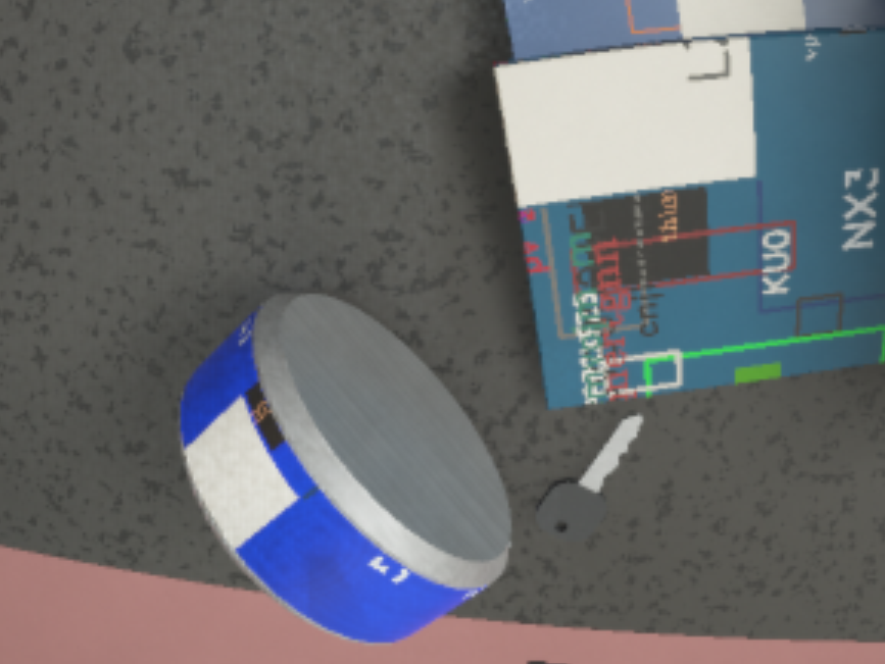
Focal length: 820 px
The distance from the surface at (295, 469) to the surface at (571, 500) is 11.5 cm.
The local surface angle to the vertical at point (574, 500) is 88 deg.
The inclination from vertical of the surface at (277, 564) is 82 deg.
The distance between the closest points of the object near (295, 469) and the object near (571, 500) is 2.9 cm.
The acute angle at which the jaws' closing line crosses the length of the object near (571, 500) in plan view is 63 deg.
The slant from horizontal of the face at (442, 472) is 90 deg.
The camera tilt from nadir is 21 deg.
